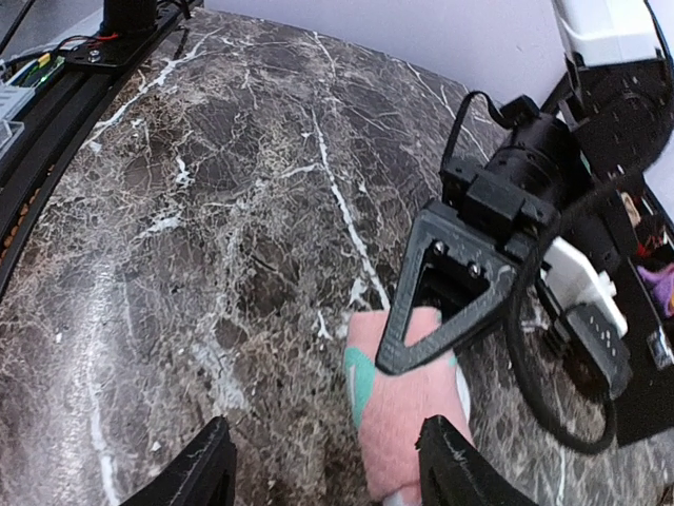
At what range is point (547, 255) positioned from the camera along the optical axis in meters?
0.164

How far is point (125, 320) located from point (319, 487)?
0.452 feet

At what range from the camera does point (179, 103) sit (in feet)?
0.895

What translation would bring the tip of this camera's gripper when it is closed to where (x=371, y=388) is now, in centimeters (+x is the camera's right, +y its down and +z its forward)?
(1.9, 0.9, 6.0)

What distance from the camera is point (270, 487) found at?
0.135 m

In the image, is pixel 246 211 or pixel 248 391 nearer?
pixel 248 391

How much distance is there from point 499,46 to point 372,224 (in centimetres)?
56.0

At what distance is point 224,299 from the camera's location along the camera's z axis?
0.606 ft

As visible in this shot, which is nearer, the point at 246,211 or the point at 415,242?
the point at 415,242

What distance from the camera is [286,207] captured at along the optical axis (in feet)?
0.789

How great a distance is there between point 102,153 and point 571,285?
304mm

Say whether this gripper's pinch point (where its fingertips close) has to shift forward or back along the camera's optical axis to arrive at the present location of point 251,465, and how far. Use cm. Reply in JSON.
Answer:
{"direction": "forward", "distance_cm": 4.6}

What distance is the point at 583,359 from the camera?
0.145 meters

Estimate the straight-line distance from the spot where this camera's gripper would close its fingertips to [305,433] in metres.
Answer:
0.072

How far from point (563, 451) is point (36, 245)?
36.4 cm

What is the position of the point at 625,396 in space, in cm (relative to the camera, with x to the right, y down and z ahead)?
(25.0, 12.0, 21.4)

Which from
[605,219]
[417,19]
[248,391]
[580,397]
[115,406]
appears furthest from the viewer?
[417,19]

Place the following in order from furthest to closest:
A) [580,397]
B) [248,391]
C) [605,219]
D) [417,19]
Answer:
[417,19] > [580,397] > [605,219] > [248,391]

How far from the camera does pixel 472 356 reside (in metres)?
0.215

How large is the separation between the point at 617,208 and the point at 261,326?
242 millimetres

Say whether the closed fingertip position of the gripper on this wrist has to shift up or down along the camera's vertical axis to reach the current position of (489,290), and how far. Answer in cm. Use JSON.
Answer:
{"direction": "up", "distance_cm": 3.5}

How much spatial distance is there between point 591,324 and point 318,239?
168 millimetres

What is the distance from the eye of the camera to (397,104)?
1.329 feet

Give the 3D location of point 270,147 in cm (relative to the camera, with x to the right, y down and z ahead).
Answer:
(-4.5, -8.4, 27.4)

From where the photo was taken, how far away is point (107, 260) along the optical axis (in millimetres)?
172

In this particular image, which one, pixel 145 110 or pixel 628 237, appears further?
pixel 145 110

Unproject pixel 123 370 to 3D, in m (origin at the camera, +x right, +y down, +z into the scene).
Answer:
(-0.095, 0.054, 0.144)
